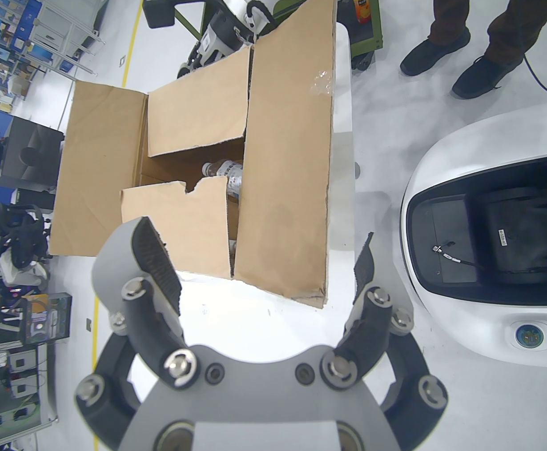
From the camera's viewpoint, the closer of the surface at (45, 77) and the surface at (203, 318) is the surface at (203, 318).
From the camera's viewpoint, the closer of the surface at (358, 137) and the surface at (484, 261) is the surface at (484, 261).
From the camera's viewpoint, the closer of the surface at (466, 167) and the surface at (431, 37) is the surface at (466, 167).
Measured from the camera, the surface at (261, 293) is 40.8 cm away.
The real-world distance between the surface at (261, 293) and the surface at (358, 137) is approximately 85.4 cm.
